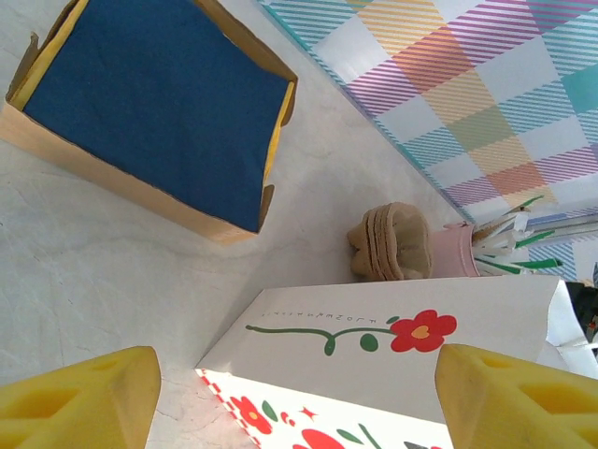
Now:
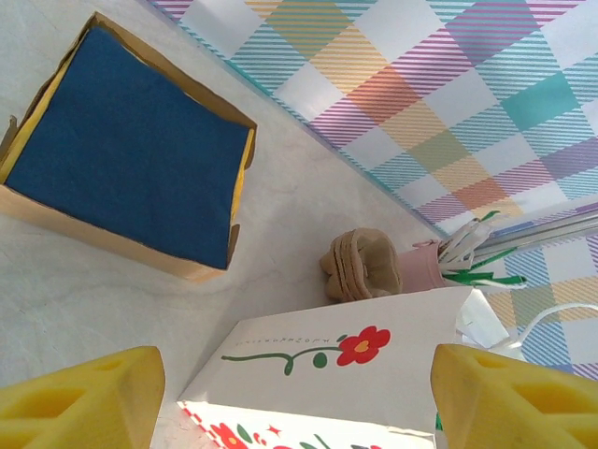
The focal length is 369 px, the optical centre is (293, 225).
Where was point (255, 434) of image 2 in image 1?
[283, 413]
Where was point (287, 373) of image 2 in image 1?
[328, 353]
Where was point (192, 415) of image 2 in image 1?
[210, 384]
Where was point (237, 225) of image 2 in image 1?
[271, 186]
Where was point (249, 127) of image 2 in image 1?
[288, 80]
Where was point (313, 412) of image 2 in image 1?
[365, 401]
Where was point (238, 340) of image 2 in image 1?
[265, 309]
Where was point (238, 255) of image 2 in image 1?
[268, 219]
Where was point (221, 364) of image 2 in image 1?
[246, 334]
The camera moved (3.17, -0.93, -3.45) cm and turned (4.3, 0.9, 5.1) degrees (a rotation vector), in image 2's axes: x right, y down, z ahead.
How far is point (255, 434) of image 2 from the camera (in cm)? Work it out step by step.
Same point in image 1: (283, 413)
Lens distortion: small
Without the rotation = (283, 413) rotated by (-4.3, -0.9, -5.1) degrees = (295, 450)
Disparity in x = 295 - 255 = 40 px
Pixels from centre = 295 - 293 = 2 px
Depth = (focal length · move right - pixels from centre · move ahead) / disparity = (369 · 3.17 - 2 · (-3.45)) / 40 = (1169.73 - (-6.9)) / 40 = 1176.63 / 40 = 29.4 cm
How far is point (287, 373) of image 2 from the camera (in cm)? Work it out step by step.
Same point in image 1: (328, 353)
Lens distortion: small
Without the rotation = (328, 353) rotated by (-4.3, -0.9, -5.1) degrees = (336, 381)
Disparity in x = 336 - 287 = 49 px
Pixels from centre = 336 - 293 = 43 px
Depth = (focal length · move right - pixels from centre · move ahead) / disparity = (369 · 3.17 - 43 · (-3.45)) / 49 = (1169.73 - (-148.35)) / 49 = 1318.08 / 49 = 26.9 cm
